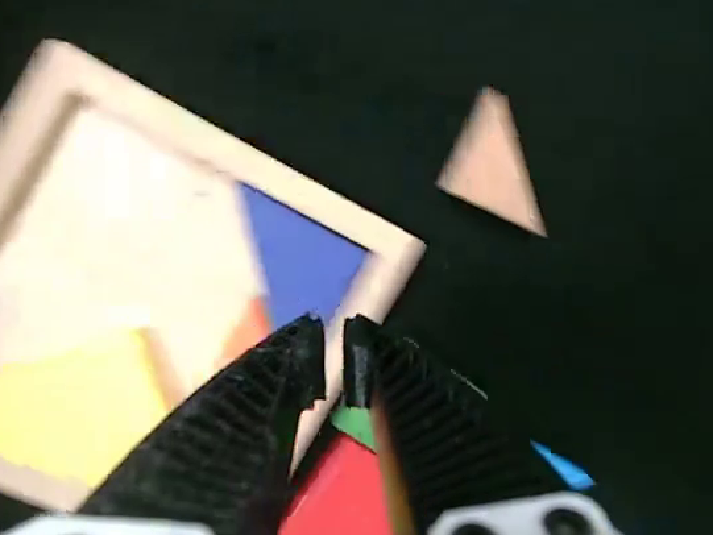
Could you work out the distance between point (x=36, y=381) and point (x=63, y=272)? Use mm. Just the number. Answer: 33
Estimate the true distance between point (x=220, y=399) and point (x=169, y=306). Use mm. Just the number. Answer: 93
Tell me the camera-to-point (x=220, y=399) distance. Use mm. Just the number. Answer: 104
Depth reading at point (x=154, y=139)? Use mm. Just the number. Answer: 184
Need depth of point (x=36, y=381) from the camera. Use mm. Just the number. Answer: 183
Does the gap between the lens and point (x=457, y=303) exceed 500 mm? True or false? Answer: false
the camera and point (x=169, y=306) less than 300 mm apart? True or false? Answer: true
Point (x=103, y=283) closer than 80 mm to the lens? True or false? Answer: false
